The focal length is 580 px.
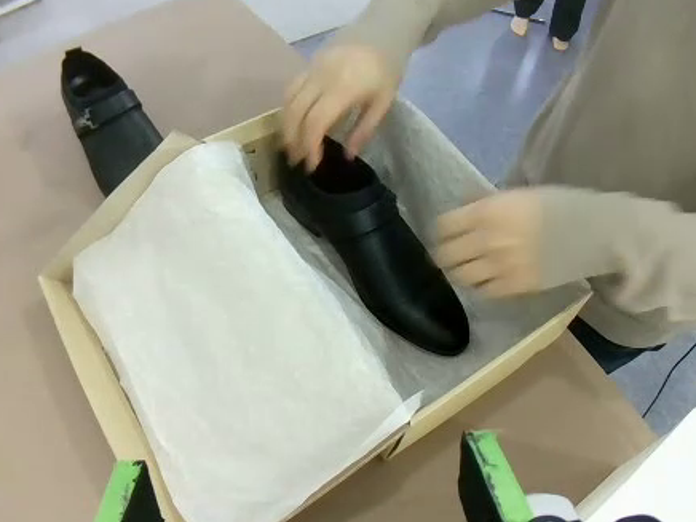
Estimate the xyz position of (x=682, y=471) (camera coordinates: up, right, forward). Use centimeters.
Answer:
(-17.5, 28.4, 41.0)

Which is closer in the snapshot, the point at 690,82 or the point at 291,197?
the point at 690,82

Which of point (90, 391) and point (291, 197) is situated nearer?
point (90, 391)

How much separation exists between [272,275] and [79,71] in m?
0.42

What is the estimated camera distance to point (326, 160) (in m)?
0.58

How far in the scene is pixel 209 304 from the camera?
19.57 inches

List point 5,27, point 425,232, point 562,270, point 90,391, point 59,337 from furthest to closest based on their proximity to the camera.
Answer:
point 5,27 > point 425,232 > point 59,337 > point 90,391 > point 562,270

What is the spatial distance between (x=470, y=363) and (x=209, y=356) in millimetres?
255

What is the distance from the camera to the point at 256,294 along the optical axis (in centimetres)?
47.8

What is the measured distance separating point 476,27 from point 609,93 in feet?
7.47

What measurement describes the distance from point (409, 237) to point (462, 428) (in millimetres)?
191

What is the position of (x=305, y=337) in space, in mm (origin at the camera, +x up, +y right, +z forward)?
(-60, -33, 451)

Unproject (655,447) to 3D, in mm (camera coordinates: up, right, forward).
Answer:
(-145, 244, 397)

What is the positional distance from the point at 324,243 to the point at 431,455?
252mm

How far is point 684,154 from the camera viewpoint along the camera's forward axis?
45.9 cm

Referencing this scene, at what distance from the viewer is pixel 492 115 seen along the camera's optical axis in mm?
2187

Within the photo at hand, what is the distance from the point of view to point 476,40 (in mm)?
2477

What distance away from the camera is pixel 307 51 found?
2.30 meters

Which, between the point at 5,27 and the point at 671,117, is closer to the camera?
the point at 671,117

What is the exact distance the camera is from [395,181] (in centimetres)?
64.8

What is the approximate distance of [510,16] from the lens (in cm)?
264.0

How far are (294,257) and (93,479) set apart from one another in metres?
0.28

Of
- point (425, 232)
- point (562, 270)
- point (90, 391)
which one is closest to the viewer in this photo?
point (562, 270)
